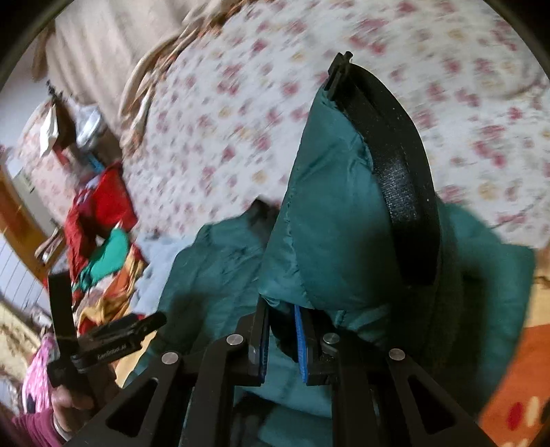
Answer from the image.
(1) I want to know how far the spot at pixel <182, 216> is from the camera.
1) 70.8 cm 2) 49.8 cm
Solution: 2)
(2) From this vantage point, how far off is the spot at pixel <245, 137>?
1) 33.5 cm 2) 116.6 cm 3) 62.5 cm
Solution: 1)
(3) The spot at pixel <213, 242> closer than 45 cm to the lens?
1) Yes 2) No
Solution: 1)
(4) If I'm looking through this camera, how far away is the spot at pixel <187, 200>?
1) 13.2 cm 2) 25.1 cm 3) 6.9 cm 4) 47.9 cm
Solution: 4)
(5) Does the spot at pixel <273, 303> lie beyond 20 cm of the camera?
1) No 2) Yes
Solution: 1)
